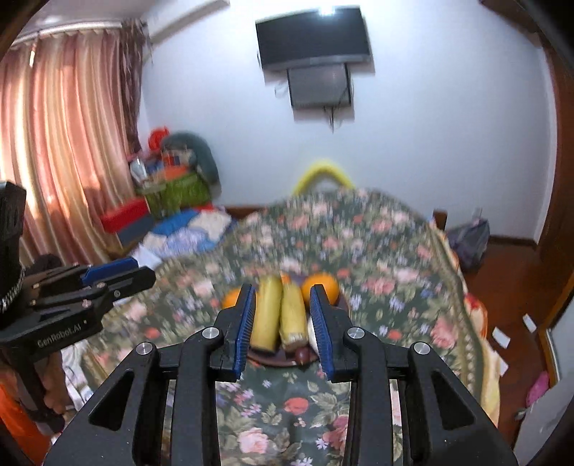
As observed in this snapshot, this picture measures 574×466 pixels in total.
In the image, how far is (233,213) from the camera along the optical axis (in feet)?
3.819

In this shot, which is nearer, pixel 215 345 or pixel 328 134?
pixel 215 345

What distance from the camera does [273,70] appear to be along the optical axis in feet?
3.859

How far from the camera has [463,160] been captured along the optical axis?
1077mm

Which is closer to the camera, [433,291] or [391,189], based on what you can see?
[433,291]

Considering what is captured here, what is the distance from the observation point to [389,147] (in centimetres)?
126.1

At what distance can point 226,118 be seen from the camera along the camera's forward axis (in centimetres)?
151.7

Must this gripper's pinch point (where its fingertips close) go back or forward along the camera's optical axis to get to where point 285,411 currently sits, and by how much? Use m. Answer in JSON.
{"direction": "forward", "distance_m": 0.076}

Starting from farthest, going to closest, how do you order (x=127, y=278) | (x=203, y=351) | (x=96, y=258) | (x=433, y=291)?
(x=96, y=258) > (x=433, y=291) > (x=127, y=278) > (x=203, y=351)

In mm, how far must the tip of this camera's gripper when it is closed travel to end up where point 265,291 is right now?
182

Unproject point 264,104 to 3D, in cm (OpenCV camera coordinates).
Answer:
(-11.3, -95.0, 138.4)

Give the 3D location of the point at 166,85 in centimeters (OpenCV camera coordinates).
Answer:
(-103.9, -139.9, 148.0)

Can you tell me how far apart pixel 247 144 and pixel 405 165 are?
3.818ft

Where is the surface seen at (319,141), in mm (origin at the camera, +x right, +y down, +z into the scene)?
(267, -658, 1409)

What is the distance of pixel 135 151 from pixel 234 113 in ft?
3.490

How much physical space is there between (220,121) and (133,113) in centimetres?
96.9

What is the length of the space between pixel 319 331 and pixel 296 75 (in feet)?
4.954

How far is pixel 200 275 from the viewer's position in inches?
18.14

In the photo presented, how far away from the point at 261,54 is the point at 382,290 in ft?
5.157

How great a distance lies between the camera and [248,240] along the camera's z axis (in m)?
0.666

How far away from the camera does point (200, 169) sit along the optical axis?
167.4 cm

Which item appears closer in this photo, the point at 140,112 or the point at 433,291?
the point at 433,291

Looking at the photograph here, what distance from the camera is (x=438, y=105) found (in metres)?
0.972

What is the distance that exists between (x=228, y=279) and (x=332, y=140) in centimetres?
127.1

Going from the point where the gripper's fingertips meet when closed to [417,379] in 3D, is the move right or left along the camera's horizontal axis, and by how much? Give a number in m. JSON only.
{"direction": "right", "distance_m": 0.042}

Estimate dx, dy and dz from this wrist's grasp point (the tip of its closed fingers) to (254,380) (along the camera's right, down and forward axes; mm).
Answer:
(-36, 153, 119)

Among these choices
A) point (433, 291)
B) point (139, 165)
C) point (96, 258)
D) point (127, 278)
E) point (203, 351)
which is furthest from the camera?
point (139, 165)
